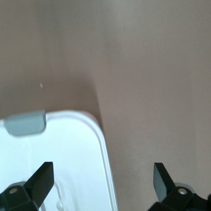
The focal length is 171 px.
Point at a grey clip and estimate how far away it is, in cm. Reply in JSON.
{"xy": [25, 122], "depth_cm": 26.6}
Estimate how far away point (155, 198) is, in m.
0.46
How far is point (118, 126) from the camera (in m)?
0.43
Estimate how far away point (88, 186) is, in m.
0.29
